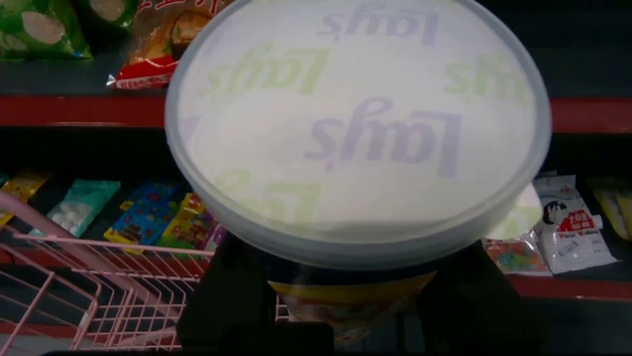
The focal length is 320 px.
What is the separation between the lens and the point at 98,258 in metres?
0.512

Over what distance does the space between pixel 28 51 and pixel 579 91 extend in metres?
0.791

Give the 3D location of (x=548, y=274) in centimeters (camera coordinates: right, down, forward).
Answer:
(47.3, 19.6, 65.2)

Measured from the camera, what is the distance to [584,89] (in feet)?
1.237

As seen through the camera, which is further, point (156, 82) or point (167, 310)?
point (167, 310)

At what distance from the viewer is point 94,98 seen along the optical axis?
0.430m

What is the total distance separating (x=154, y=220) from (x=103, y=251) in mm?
263

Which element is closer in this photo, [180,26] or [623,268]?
[180,26]

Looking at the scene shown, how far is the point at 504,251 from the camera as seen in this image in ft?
2.203

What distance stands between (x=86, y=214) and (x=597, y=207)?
3.929 ft

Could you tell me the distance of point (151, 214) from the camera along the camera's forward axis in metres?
0.766

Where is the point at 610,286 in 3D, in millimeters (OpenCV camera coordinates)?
(597, 219, 649)

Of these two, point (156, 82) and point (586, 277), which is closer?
point (156, 82)

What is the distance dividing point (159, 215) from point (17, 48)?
40.2 cm

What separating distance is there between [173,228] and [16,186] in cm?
55.5

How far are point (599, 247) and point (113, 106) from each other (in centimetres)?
93.0

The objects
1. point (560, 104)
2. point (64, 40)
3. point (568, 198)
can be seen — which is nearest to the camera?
point (560, 104)

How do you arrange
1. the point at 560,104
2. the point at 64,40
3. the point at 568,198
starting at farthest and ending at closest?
the point at 568,198 > the point at 64,40 > the point at 560,104

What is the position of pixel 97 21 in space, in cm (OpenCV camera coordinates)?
(-38.3, -27.5, 56.5)

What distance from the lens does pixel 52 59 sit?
0.533m

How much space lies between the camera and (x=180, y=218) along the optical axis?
758mm

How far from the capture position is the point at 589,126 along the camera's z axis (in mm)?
369

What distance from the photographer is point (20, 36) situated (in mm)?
507
